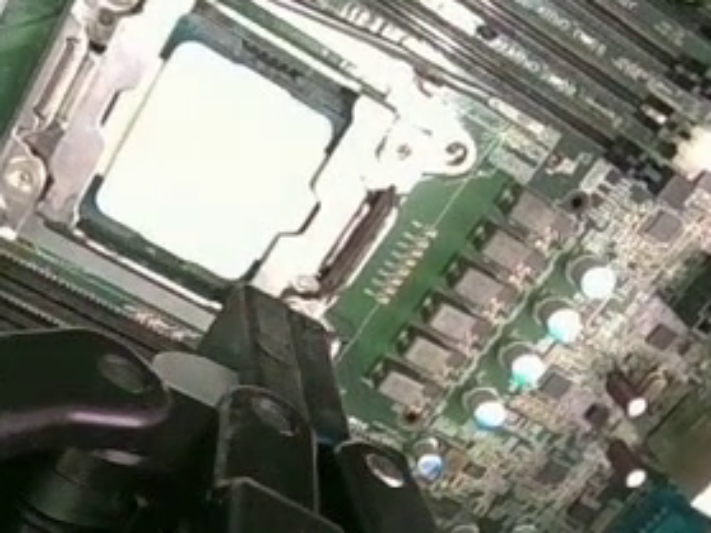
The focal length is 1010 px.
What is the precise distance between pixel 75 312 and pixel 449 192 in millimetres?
93

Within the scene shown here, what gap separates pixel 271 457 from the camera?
11.2 centimetres

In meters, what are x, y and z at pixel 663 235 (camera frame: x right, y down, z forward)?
(0.072, -0.006, 0.257)

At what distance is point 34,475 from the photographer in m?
0.10

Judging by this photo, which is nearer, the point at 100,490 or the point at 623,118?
the point at 100,490

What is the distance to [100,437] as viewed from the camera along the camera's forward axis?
0.10m

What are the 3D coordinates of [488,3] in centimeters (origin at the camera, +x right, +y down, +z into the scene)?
(2.7, -5.4, 22.8)

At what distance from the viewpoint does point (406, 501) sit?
121 mm

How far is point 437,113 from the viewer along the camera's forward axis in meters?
0.24

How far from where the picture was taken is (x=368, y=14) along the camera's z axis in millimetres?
225

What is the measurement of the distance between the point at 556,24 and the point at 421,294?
0.221 ft

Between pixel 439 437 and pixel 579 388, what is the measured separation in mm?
38

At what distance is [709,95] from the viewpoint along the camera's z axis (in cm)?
23.1

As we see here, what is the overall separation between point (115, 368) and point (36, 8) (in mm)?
132

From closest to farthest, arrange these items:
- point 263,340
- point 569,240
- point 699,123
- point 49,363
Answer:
point 49,363 < point 263,340 < point 699,123 < point 569,240

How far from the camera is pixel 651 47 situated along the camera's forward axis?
236mm

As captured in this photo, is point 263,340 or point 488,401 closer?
point 263,340

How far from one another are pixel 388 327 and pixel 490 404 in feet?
0.11

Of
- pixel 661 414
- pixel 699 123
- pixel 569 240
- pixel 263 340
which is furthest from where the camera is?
pixel 661 414

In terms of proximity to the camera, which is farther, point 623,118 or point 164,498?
point 623,118

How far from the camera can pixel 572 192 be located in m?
0.25

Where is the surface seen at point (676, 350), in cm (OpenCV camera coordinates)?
(8.1, 2.2, 27.1)

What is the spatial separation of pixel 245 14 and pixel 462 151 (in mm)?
59
